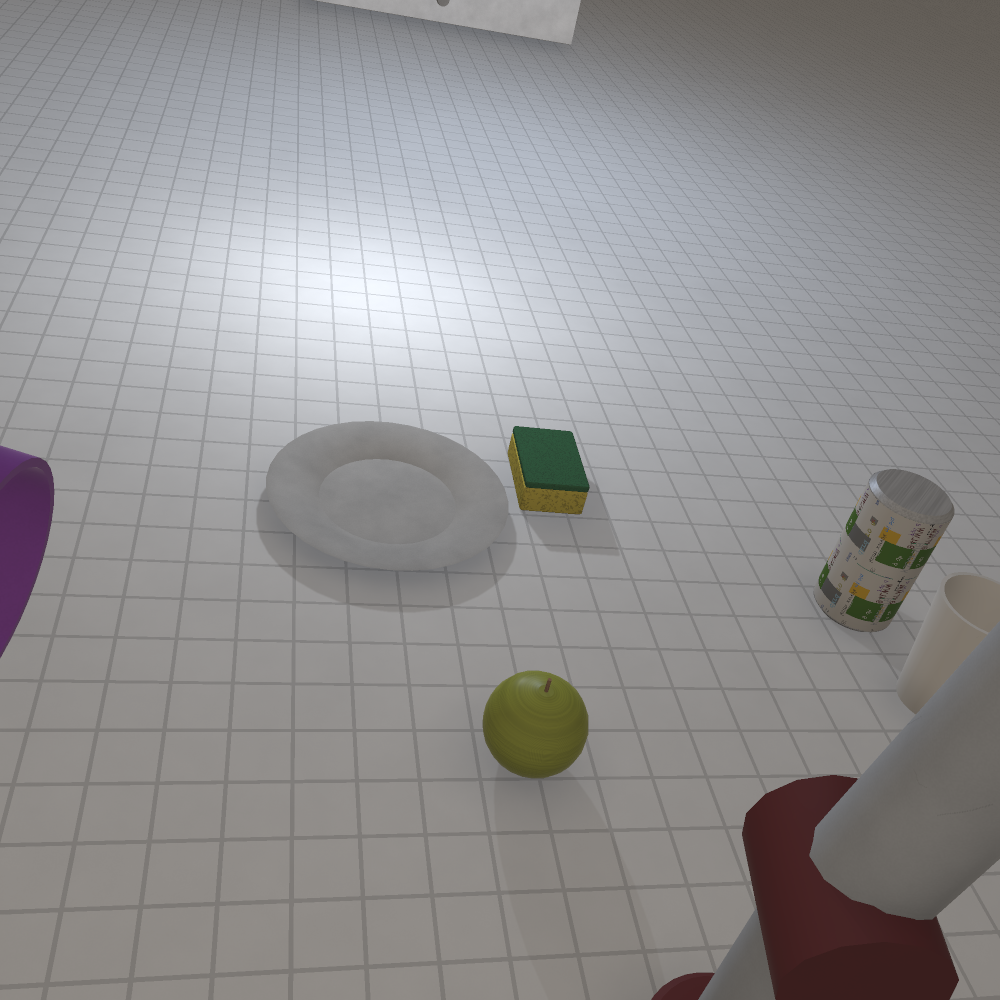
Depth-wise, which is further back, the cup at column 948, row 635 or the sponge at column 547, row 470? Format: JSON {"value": "sponge"}
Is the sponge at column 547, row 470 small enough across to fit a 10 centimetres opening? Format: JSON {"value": true}
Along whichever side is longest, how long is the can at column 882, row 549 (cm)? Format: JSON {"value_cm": 13.2}
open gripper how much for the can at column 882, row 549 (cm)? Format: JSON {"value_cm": 6.4}
